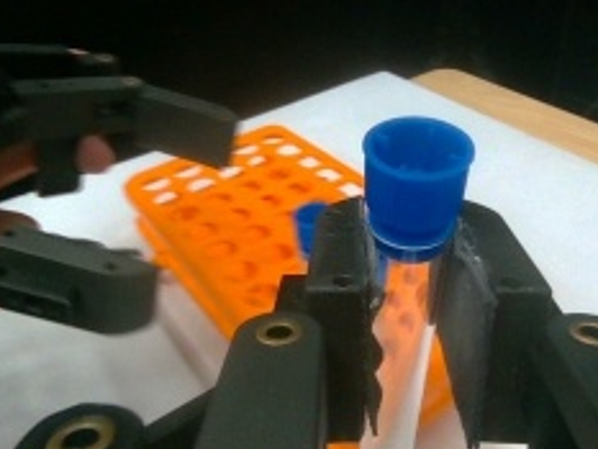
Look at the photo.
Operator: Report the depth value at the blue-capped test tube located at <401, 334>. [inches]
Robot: approx. 3.6 inches
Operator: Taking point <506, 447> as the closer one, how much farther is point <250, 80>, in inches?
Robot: approx. 38.8 inches
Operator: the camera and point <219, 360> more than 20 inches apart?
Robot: no
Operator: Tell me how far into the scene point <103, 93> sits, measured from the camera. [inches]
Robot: approx. 8.5 inches
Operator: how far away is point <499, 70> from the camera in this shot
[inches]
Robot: approx. 59.3 inches
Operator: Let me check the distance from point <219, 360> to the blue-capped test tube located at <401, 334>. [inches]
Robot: approx. 9.1 inches
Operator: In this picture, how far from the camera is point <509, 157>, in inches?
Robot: approx. 17.5 inches
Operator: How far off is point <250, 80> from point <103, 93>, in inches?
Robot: approx. 41.5 inches
